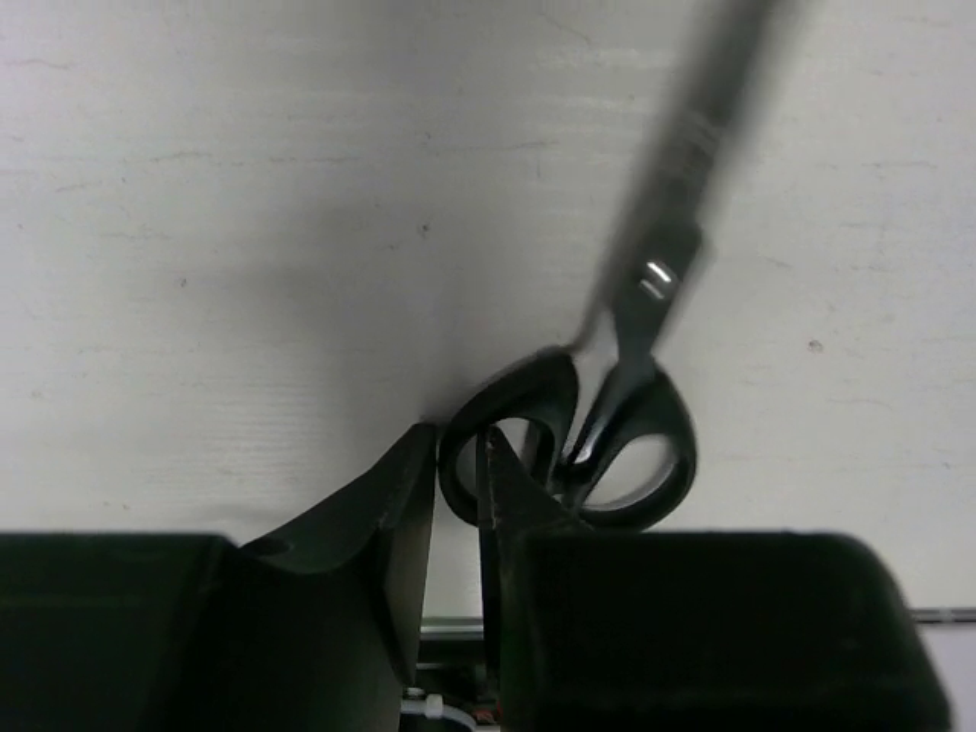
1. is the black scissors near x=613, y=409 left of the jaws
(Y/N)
N
